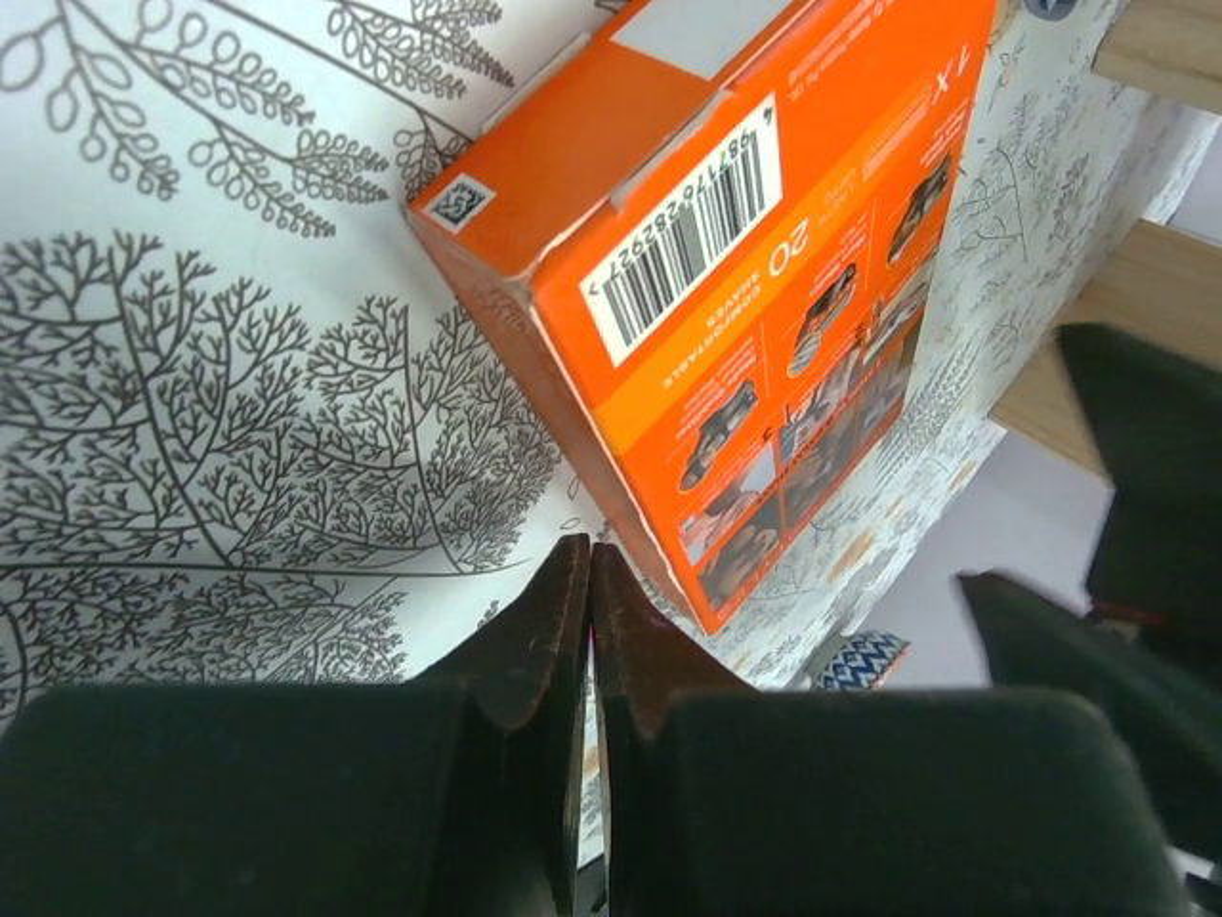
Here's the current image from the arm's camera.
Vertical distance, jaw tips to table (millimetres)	17
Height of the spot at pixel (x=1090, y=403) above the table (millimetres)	69
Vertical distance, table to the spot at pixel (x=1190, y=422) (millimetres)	91
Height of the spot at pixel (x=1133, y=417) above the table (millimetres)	79
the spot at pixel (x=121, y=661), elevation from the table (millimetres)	0
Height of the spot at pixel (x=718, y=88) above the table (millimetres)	22
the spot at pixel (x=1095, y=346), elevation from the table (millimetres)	62
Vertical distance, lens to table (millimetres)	77
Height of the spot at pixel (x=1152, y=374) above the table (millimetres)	77
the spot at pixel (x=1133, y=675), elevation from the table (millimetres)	110
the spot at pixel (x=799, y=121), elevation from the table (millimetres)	25
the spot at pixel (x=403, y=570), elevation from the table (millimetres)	0
